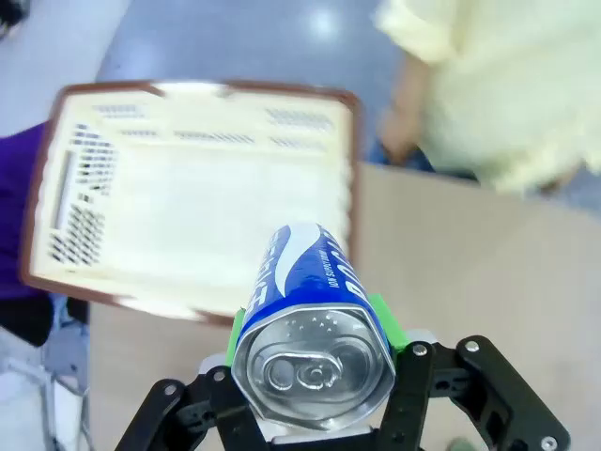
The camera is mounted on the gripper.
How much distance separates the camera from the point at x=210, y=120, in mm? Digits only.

431

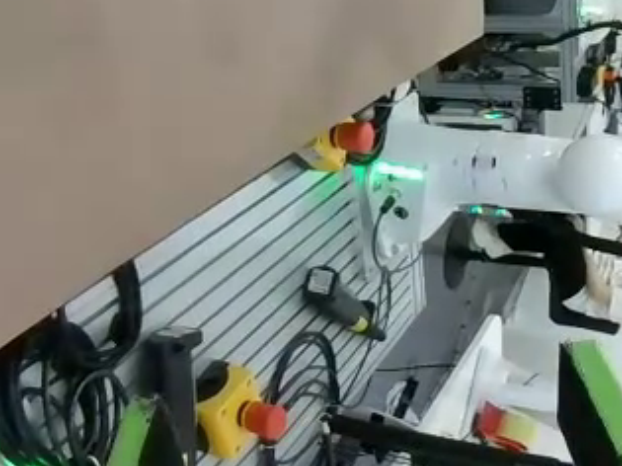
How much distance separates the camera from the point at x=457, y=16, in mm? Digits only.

988

